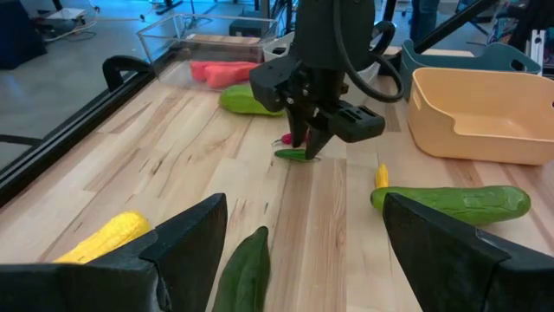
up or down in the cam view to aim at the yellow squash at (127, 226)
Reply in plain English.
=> Needs to go down.
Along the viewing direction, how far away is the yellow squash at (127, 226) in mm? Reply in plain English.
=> 266 millimetres from the camera.
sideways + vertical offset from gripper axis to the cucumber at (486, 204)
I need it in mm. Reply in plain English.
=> The alignment correction needed for the cucumber at (486, 204) in the gripper frame is 204 millimetres right and 88 millimetres down.
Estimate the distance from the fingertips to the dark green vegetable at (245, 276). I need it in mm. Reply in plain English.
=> The dark green vegetable at (245, 276) is 160 millimetres away.
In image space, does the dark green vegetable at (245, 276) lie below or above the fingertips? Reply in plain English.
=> In the photo, the dark green vegetable at (245, 276) is below the fingertips.
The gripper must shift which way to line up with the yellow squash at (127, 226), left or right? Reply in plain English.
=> Hmm, left.
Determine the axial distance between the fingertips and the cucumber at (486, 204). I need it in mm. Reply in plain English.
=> I'd say 160 millimetres.
